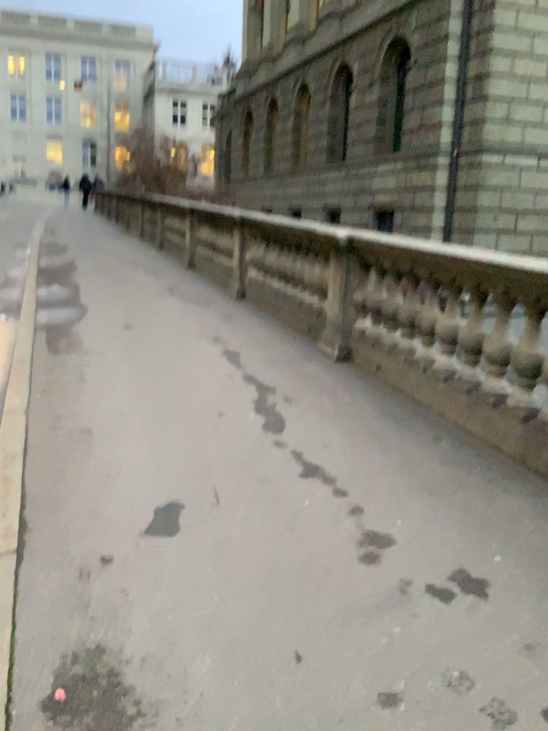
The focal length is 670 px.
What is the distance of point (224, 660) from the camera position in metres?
2.18

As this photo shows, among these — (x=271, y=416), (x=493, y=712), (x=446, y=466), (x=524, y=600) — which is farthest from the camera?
(x=271, y=416)

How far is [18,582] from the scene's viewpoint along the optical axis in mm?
2567

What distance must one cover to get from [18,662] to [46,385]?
8.66 feet

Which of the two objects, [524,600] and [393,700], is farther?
[524,600]

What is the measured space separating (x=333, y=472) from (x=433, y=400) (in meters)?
1.15

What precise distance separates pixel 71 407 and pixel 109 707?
8.29ft

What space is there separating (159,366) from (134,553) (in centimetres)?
228

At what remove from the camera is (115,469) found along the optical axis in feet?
11.4

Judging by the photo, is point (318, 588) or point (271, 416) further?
point (271, 416)

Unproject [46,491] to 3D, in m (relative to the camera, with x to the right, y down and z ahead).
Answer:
(-1.11, 0.61, 3.24)

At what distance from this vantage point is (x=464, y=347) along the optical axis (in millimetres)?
4165

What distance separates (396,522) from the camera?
120 inches

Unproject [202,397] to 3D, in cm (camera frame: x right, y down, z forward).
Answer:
(-47, 21, 440)

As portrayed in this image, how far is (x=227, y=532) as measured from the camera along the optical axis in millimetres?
2947

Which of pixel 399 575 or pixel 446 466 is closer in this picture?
pixel 399 575

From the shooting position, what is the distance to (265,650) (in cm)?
223

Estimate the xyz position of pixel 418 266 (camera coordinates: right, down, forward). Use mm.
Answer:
(1031, -707, 4759)

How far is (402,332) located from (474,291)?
80 cm

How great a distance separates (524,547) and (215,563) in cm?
130

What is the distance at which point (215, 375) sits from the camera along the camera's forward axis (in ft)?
15.6

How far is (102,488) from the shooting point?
129 inches

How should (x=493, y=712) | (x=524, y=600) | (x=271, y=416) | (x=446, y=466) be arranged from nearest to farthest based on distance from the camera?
1. (x=493, y=712)
2. (x=524, y=600)
3. (x=446, y=466)
4. (x=271, y=416)
